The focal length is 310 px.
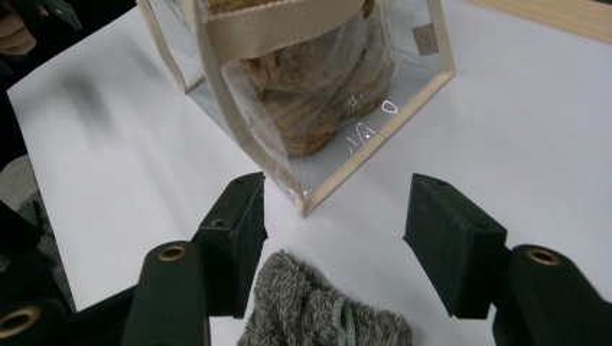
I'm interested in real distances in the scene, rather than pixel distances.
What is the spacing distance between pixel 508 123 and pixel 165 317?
29.6 centimetres

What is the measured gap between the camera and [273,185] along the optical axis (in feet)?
0.95

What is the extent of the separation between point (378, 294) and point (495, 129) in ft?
0.56

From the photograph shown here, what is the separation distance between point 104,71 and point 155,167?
0.25 metres

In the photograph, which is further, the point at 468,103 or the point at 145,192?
the point at 145,192

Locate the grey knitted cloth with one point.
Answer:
(322, 306)

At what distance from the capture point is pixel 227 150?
1.076 feet

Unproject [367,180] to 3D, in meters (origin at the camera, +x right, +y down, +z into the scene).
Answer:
(0.052, 0.007, 0.269)

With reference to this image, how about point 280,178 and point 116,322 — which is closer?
point 116,322

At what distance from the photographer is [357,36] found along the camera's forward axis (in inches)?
8.26

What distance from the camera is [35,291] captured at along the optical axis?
367 mm

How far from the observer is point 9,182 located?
4.803ft

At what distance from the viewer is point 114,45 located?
0.51m

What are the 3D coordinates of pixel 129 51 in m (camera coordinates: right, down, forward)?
(-0.277, -0.191, 0.488)

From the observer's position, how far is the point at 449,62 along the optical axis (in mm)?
301

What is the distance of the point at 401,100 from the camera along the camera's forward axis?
0.30m

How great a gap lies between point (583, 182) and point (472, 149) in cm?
7.6

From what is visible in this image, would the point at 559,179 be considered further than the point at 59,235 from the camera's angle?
No
